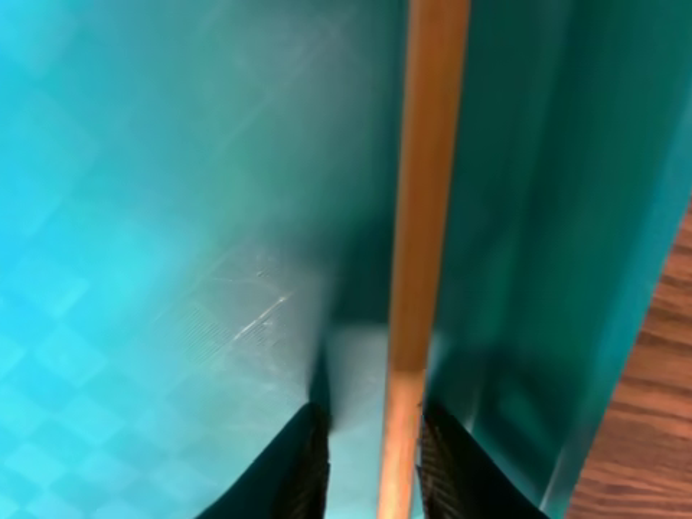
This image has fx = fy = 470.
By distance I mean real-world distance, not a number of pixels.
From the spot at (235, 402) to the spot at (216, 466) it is 2.2 cm.
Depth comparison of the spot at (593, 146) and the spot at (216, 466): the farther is the spot at (216, 466).
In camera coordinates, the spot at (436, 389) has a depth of 9.1 cm.
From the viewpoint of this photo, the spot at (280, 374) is 9.5 cm away.
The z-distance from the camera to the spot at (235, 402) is 10.1 cm.
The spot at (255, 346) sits 9.3 cm from the camera.
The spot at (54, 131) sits 7.8 cm from the camera.
